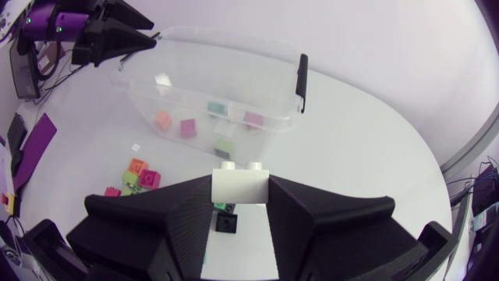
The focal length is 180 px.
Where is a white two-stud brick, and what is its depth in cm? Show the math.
Location: (239, 183)
Opposite edges: (239, 203), (240, 169)
Span in pixels = √((240 − 239)² + (203 − 169)²) = 34 px
Actual span ≈ 1.9 cm
Distance from the camera = focal length × actual span ÷ span in pixels = 180 × 1.9 ÷ 34 = 10.1 cm
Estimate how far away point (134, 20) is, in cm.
19.0
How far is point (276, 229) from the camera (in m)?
0.07
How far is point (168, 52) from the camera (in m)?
0.32
